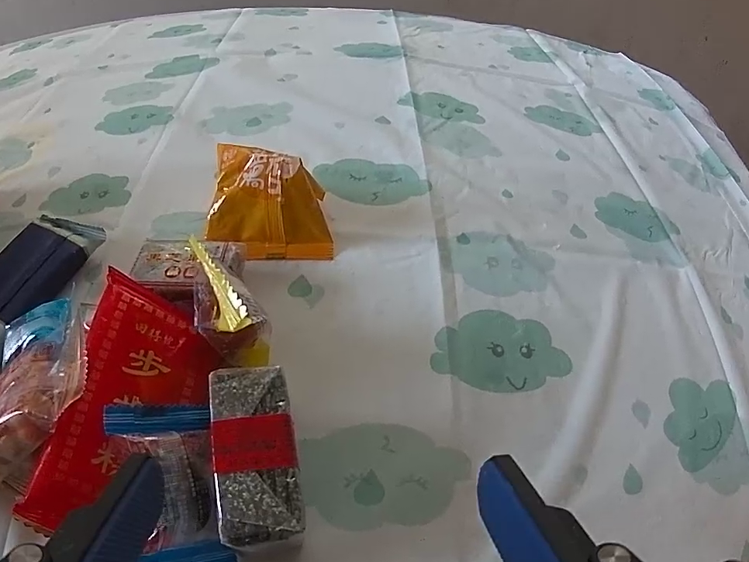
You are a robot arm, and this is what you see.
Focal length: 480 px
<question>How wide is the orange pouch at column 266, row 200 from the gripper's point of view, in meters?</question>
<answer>0.058 meters.</answer>
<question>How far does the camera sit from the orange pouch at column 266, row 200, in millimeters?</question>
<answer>231 millimeters.</answer>
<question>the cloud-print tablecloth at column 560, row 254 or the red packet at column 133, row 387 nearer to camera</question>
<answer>The red packet.</answer>
